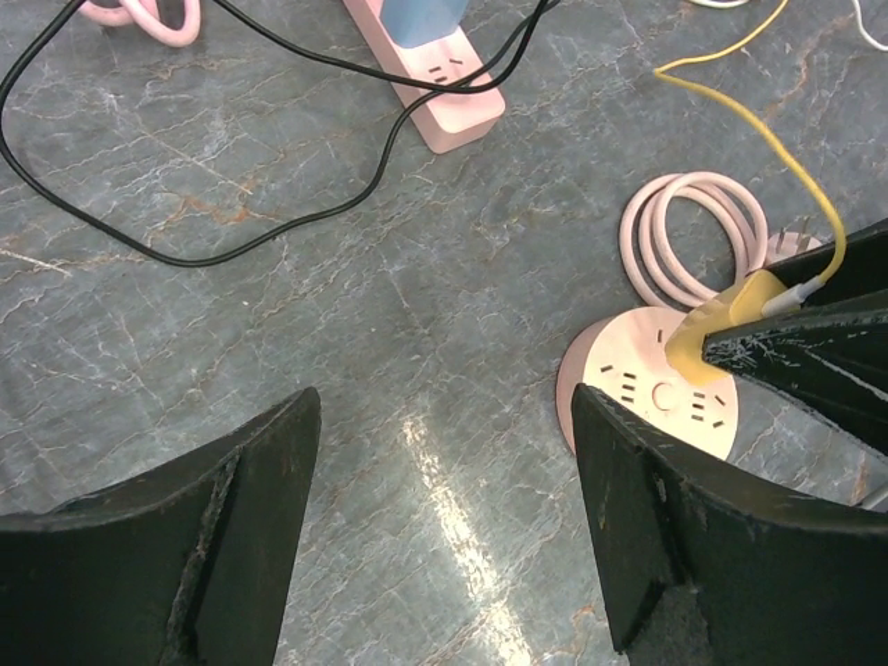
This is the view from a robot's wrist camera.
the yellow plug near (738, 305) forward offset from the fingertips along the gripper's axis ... 70 mm
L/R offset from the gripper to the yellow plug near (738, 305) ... right 120 mm
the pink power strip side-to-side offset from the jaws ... right 2 mm
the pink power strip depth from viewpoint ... 286 mm
